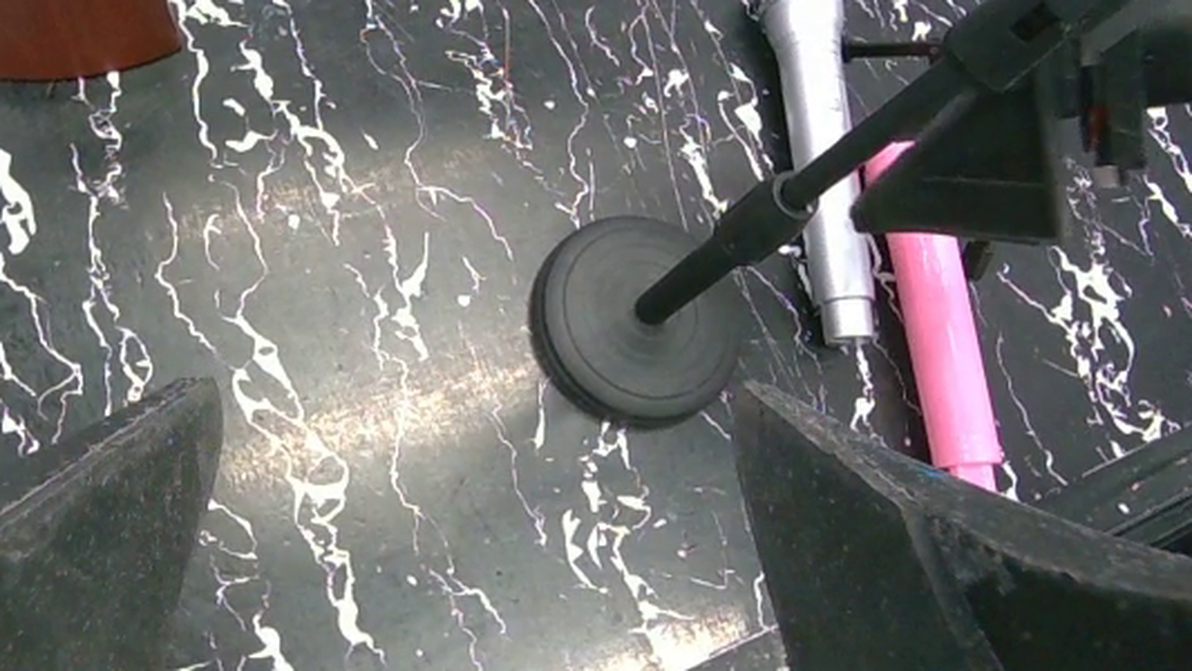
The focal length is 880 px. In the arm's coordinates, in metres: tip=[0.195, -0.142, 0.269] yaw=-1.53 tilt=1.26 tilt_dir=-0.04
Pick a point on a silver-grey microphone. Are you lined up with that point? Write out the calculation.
Silver-grey microphone: at (803, 10)
Spot straight below the gripper: (334, 546)
Error right in the image ≈ 0.239 m
Error up in the image ≈ 0.295 m
Image right, in the arm's axes = (cos(yaw), sin(yaw)) = (cos(-1.53), sin(-1.53)) = (0.041, -0.999)
Image up, in the arm's axes = (-sin(yaw), cos(yaw)) = (0.999, 0.041)
Move = error right · image right + error up · image up = 0.239 · (0.041, -0.999) + 0.295 · (0.999, 0.041) = (0.305, -0.227) m
Goal = tip + move = (0.195, -0.142) + (0.305, -0.227) = (0.500, -0.369) m
Distance to move = √(0.305² + (-0.227)²) = 0.380 m
Lined up (within 0.02 m)? 0.380 ≥ 0.02, so no
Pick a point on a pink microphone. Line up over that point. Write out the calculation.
Pink microphone: at (929, 267)
Spot straight below the gripper: (334, 546)
Error right in the image ≈ 0.301 m
Error up in the image ≈ 0.148 m
Image right, in the arm's axes = (cos(yaw), sin(yaw)) = (cos(-1.53), sin(-1.53)) = (0.041, -0.999)
Image up, in the arm's axes = (-sin(yaw), cos(yaw)) = (0.999, 0.041)
Move = error right · image right + error up · image up = 0.301 · (0.041, -0.999) + 0.148 · (0.999, 0.041) = (0.160, -0.295) m
Goal = tip + move = (0.195, -0.142) + (0.160, -0.295) = (0.355, -0.437) m
Distance to move = √(0.160² + (-0.295)²) = 0.336 m
Already lined up (within 0.02 m)? 0.336 ≥ 0.02, so no
